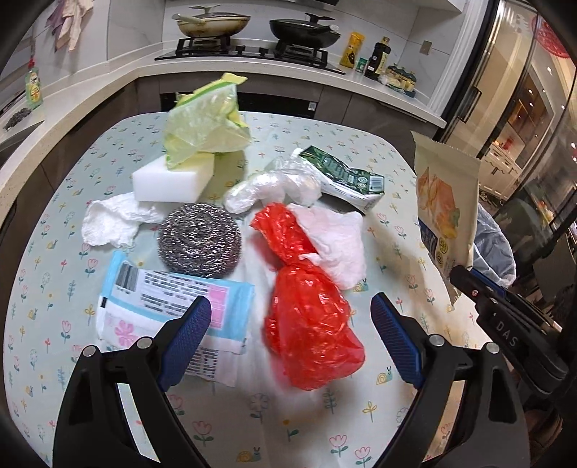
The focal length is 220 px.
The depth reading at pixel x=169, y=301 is 140 mm.
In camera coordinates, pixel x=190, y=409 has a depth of 118 mm.
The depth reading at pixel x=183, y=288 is 146 mm.
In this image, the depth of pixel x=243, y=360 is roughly 154 mm.
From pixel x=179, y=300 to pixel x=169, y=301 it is 8 mm.
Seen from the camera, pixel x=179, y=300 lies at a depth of 142 mm.
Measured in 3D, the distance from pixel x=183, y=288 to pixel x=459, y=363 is 168 mm.
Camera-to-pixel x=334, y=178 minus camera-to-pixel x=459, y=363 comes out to 213 mm.
